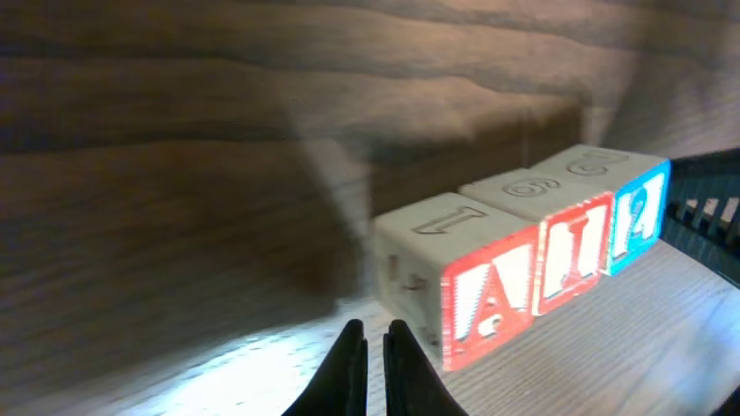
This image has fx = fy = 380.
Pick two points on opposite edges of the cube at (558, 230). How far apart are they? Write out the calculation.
Real span ≈ 4.0 cm
Edges: (521, 168), (592, 286)
Span in the image = √((592 − 521)² + (286 − 168)²) = 138 px
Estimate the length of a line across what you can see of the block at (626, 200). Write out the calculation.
Real span ≈ 3.9 cm
Edges: (587, 145), (655, 241)
Span in the image = √((655 − 587)² + (241 − 145)²) = 118 px
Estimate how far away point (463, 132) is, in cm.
10.7
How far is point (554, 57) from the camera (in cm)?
11.7
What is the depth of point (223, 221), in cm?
8.0
